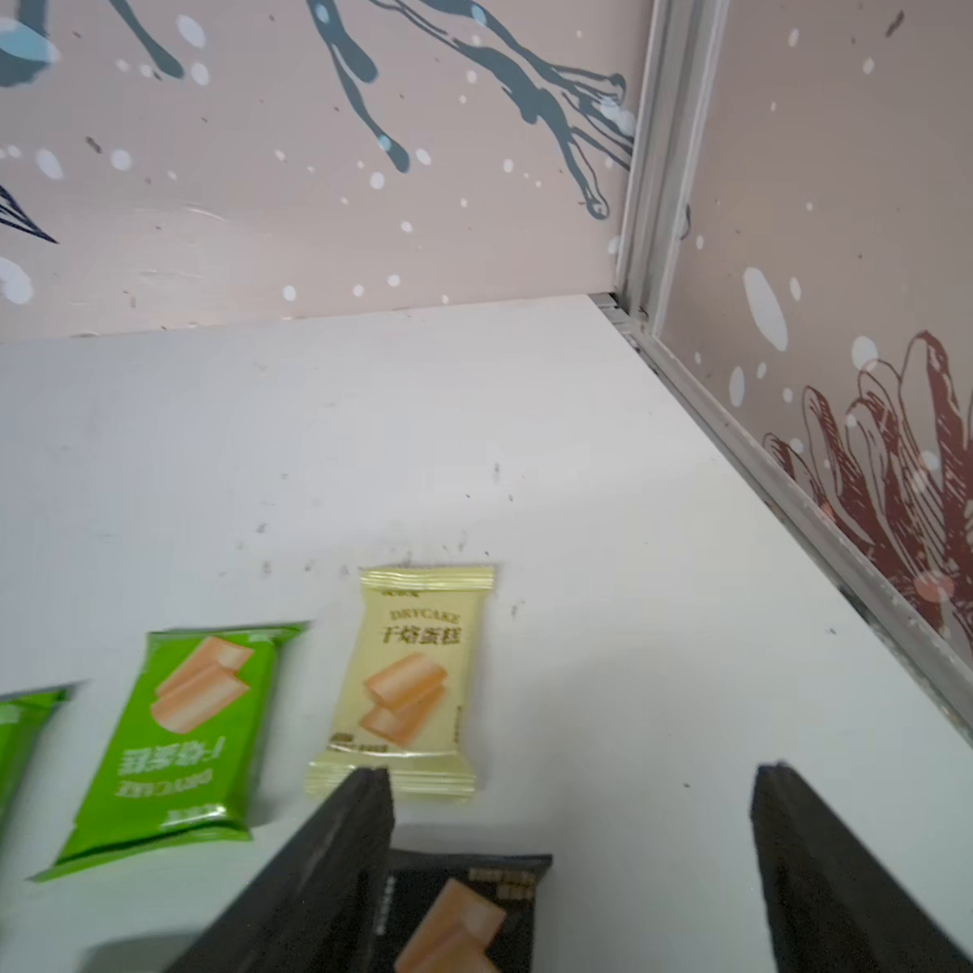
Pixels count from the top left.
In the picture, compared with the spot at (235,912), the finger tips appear higher.
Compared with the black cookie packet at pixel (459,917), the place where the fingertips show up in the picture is higher.
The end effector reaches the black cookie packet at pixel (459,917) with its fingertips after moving 3.0 cm left, 8.4 cm down and 2.4 cm forward.
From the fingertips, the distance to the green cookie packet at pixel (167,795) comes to 14.2 cm.
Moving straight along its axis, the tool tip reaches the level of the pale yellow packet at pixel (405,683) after 8.3 cm.
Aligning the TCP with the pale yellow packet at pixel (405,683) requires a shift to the left.
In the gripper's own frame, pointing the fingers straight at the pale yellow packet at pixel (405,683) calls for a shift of 5.9 cm left and 6.1 cm down.
